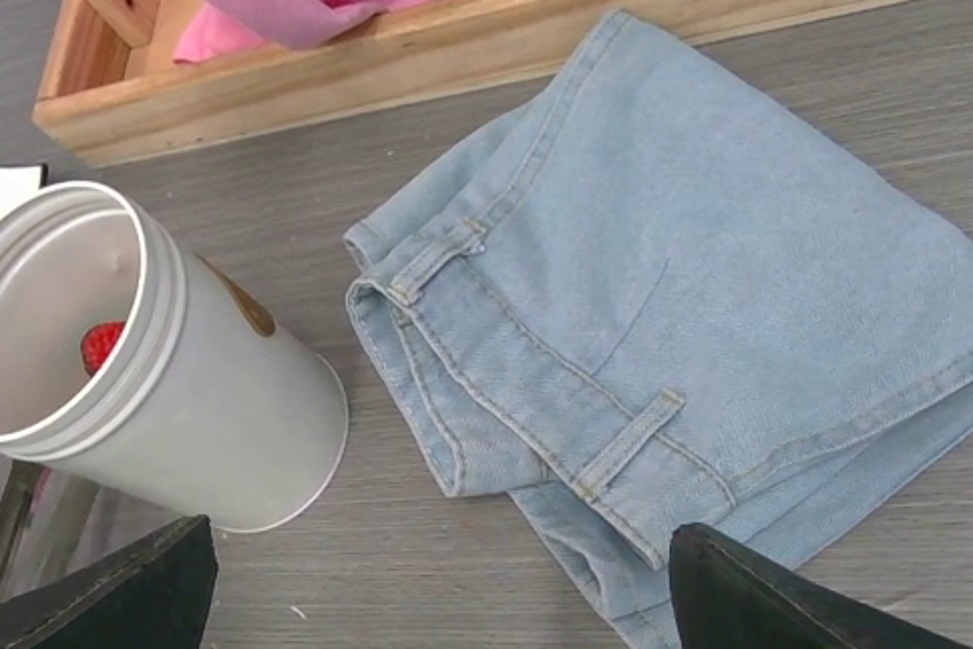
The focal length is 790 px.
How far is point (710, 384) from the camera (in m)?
0.324
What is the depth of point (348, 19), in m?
0.391
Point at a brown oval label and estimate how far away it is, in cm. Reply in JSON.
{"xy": [256, 314], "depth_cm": 34.1}
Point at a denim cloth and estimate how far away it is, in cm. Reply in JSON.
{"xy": [646, 314], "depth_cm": 34.8}
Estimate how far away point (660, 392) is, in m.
0.333
